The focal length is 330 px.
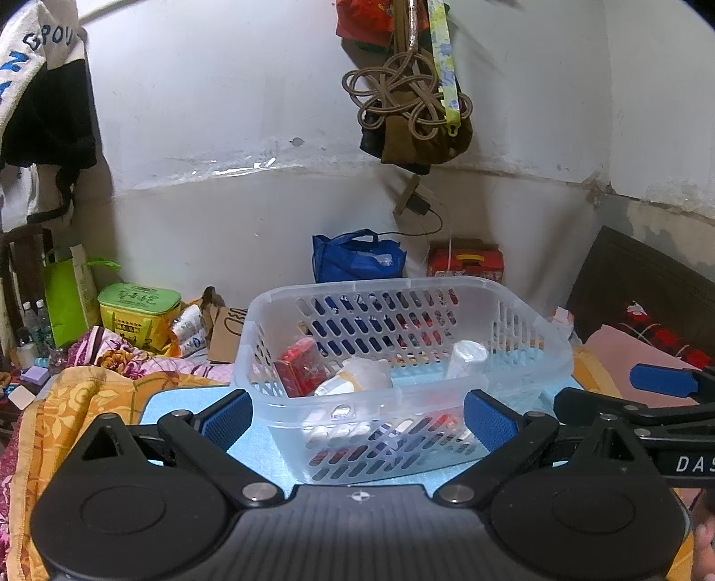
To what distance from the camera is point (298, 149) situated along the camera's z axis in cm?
86.6

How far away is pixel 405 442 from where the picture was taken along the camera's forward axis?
0.852 ft

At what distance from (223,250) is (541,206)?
3.621ft

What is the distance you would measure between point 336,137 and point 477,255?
0.588 metres

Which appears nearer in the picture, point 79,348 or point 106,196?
point 79,348

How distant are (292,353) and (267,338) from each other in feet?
0.117

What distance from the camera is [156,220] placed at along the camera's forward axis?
0.882 meters

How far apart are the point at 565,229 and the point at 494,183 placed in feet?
1.255

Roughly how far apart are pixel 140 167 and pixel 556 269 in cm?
153.9

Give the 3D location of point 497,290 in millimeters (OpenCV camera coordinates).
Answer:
(165, -31, 369)

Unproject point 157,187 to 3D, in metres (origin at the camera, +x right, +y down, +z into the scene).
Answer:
(-0.616, -0.400, 0.836)

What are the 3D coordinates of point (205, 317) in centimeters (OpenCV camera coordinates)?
(-49.0, -0.1, 100.3)

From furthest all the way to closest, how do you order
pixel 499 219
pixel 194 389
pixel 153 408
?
pixel 499 219 > pixel 194 389 > pixel 153 408

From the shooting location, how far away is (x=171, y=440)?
0.249ft

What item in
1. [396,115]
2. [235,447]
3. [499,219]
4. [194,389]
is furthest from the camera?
[499,219]

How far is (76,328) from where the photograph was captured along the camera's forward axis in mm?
747

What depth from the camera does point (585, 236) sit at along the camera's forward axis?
109.8 centimetres

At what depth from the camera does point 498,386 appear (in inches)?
8.79

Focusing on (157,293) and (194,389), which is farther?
(157,293)

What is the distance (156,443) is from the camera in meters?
0.083

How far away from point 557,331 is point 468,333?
14.2cm

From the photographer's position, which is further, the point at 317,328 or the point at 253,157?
the point at 253,157

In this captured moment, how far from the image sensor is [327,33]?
27.58 inches
